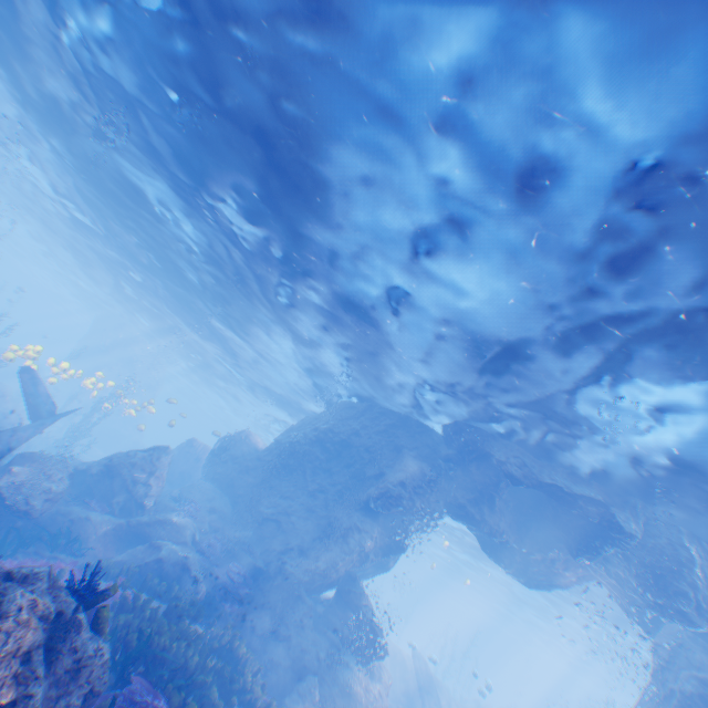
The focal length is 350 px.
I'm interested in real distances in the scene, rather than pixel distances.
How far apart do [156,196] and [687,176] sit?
17.3 meters

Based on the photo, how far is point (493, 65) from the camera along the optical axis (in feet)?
18.7

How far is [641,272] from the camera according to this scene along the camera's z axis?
682 centimetres

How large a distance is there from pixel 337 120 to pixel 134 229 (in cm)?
1662

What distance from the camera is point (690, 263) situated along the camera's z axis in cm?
626

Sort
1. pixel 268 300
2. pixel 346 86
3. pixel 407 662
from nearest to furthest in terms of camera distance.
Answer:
pixel 346 86 < pixel 268 300 < pixel 407 662

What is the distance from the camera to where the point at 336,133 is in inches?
322

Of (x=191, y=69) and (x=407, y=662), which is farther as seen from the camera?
(x=407, y=662)

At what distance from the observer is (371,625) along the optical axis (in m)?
14.3

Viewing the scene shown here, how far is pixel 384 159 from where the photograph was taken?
8023 mm

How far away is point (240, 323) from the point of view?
21.5 m

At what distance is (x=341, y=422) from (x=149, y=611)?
1169 centimetres

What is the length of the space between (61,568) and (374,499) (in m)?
10.8

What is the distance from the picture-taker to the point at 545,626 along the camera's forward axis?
41688 mm

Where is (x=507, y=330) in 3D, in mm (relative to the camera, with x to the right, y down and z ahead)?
(4264, -662, 9852)

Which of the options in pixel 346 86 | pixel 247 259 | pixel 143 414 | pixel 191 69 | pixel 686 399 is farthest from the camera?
pixel 143 414

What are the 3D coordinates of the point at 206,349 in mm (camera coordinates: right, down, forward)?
(-13063, -440, 31312)

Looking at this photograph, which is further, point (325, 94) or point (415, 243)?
point (415, 243)

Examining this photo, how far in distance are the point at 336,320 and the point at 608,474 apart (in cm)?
1131

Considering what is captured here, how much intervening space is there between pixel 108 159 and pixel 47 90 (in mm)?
2775

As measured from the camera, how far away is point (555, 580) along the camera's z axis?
15.8 m

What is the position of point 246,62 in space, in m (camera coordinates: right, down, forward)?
(-2.47, -6.68, 8.11)

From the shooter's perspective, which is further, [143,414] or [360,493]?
[143,414]
